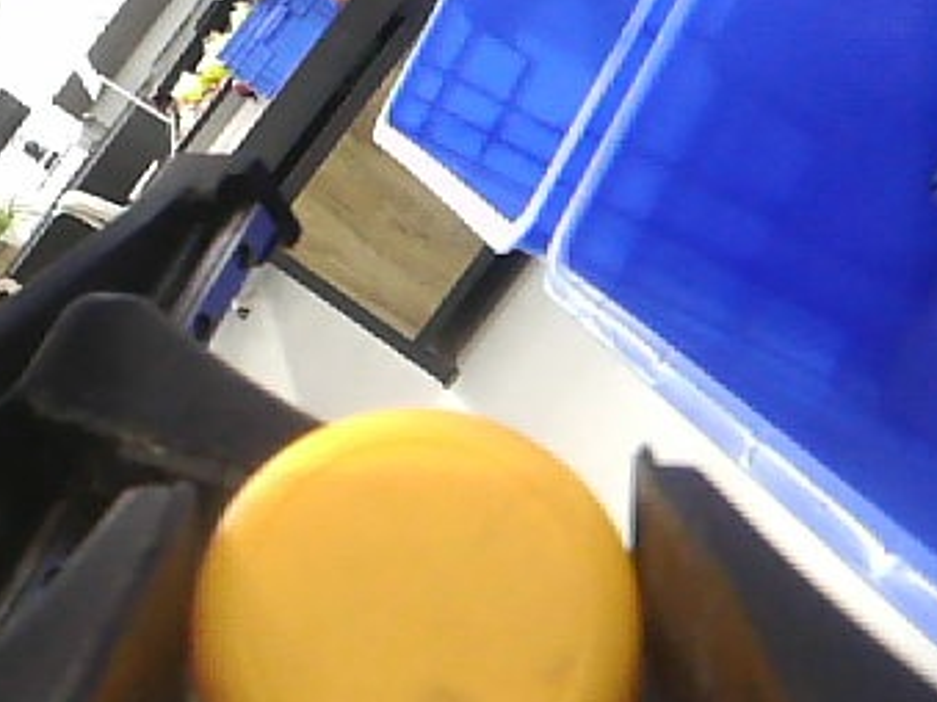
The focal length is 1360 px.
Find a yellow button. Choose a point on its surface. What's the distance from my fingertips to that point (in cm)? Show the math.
Where the fingertips would meet: pixel (424, 579), depth ≈ 11.7 cm
Yellow button: pixel (418, 631), depth ≈ 10.1 cm
Forward = object depth - fingertip depth = 10.1 - 11.7 = -1.6 cm
Right of the fingertips ≈ -0.1 cm
Down from the fingertips ≈ -0.1 cm
Straight-line distance = √(forward² + right² + down²) = √((-1.6)² + (-0.1)² + (-0.1)²) = 1.6 cm
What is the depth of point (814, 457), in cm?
35.1
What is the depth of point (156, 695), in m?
0.09
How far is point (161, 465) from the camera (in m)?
0.17
